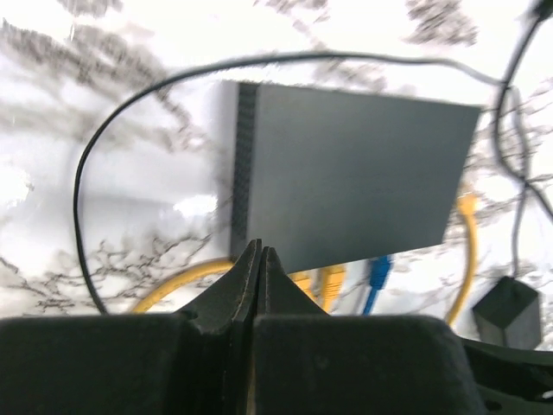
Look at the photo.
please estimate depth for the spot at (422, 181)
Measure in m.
roughly 0.212 m

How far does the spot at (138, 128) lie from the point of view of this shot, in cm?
roughly 15.2 cm

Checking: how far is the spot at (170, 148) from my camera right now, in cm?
roughly 16.1 cm

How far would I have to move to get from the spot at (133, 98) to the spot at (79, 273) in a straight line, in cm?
roughly 8.8 cm

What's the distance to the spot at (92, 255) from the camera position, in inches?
roughly 6.4 in

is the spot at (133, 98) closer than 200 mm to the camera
yes

